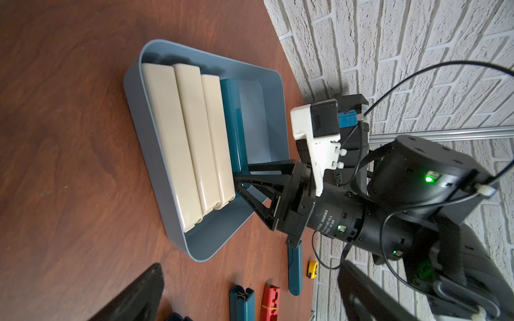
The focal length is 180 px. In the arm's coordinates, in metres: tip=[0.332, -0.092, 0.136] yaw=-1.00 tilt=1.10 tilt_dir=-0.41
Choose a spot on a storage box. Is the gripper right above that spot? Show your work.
Storage box: pixel (261, 89)
Where the gripper would land: (132, 228)
Offset right in the image ≈ 0.222 m
Offset up in the image ≈ 0.201 m
Image right, in the arm's axes = (cos(yaw), sin(yaw)) = (cos(-1.00), sin(-1.00)) = (0.540, -0.841)
Image up, in the arm's axes = (-sin(yaw), cos(yaw)) = (0.841, 0.540)
Move = offset right × image right + offset up × image up = 0.222 × (0.540, -0.841) + 0.201 × (0.841, 0.540) = (0.289, -0.078) m
New position = tip + move = (0.332, -0.092) + (0.289, -0.078) = (0.621, -0.170) m
Distance to move = √(0.289² + (-0.078)²) = 0.299 m
Lined up (within 0.02 m)? 0.299 ≥ 0.02, so no
